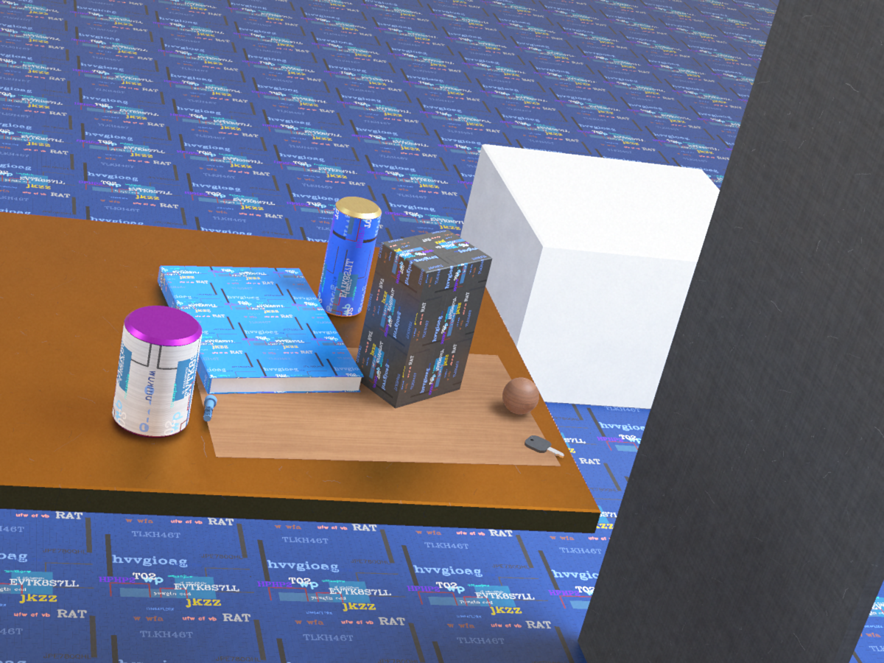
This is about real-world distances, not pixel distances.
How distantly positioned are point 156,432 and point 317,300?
13.53 inches

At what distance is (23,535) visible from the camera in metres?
2.391

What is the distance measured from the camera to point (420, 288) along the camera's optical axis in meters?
1.602

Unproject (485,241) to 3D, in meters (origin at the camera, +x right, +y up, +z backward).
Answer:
(0.089, 0.187, -3.251)

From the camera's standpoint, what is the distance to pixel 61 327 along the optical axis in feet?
5.483

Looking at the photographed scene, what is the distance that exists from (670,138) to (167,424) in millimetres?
3370

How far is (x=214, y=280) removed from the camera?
179.5 cm

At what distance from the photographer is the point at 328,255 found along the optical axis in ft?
5.900

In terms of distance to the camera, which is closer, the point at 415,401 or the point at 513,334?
the point at 415,401

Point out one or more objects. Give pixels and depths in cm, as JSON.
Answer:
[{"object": "book", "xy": [260, 331], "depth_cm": 171.2}, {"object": "ball", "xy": [520, 395], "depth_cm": 168.7}]

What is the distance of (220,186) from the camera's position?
12.092 feet

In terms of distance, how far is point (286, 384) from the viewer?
64.77 inches

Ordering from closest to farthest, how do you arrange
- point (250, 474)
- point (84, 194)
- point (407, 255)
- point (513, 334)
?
point (250, 474) < point (407, 255) < point (513, 334) < point (84, 194)

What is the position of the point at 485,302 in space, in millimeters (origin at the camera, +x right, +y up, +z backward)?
(54, 36, -1940)

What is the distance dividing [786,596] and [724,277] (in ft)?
1.444

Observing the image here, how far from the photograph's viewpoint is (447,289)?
1.629 meters

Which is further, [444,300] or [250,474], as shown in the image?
[444,300]

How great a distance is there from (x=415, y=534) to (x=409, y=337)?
3.401ft
